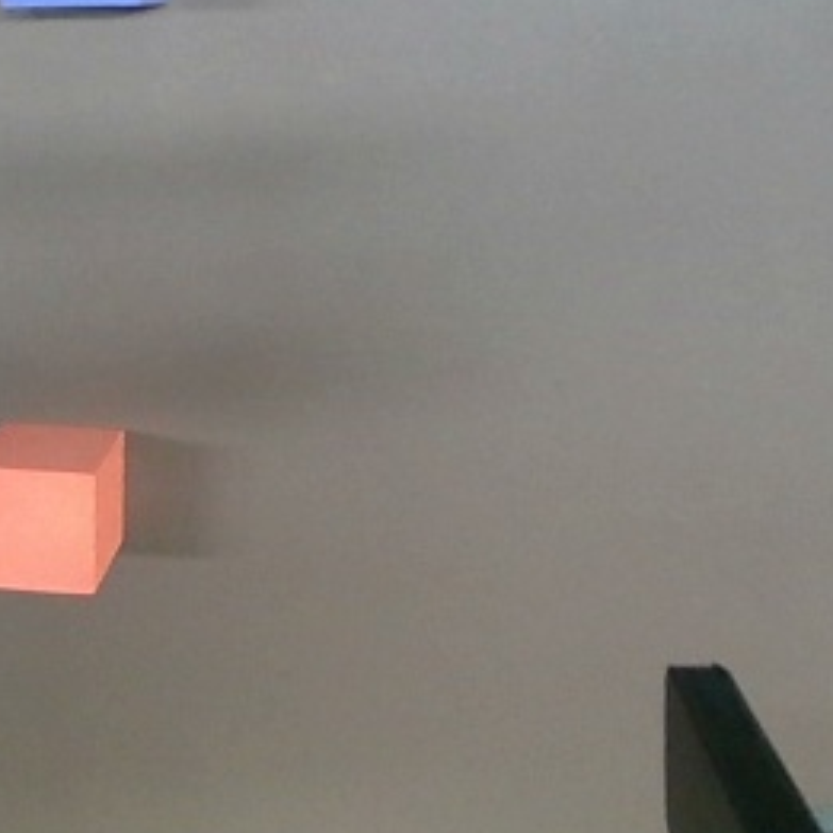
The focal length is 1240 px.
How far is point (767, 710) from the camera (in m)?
0.65
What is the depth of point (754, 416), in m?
0.61
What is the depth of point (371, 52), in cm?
57.6
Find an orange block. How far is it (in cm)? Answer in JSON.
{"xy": [39, 489], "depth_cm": 56.5}
